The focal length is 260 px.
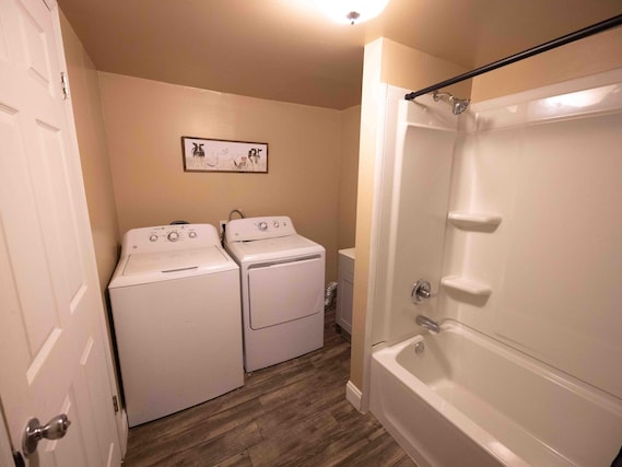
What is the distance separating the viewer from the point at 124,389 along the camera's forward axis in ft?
5.05

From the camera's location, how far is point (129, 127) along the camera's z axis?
203 centimetres

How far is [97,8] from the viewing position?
1.17m

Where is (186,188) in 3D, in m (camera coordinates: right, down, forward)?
(-1.09, -0.39, 2.30)

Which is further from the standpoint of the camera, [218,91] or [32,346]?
[218,91]

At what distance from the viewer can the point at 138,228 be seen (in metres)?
2.12

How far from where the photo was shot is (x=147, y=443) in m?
1.50

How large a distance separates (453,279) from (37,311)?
6.88 feet

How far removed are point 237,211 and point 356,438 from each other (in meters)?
1.99

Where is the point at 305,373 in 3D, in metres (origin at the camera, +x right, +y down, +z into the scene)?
(-0.04, 1.08, 2.02)

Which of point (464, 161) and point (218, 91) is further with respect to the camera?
point (218, 91)

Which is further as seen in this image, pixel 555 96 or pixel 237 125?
pixel 237 125

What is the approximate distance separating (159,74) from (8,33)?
57.0 inches

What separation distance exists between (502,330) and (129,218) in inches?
113

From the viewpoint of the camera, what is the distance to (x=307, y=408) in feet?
5.63

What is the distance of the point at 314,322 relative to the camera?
219 cm

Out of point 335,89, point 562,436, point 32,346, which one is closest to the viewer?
point 32,346

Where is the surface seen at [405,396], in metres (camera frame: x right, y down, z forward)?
(0.52, 0.89, 1.41)

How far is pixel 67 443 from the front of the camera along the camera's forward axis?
30.6 inches

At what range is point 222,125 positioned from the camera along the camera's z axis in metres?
2.33

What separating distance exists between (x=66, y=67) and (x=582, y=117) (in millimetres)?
2360

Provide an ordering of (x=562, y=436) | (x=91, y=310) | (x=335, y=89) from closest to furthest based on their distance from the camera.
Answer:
1. (x=91, y=310)
2. (x=562, y=436)
3. (x=335, y=89)

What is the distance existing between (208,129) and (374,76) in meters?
1.53
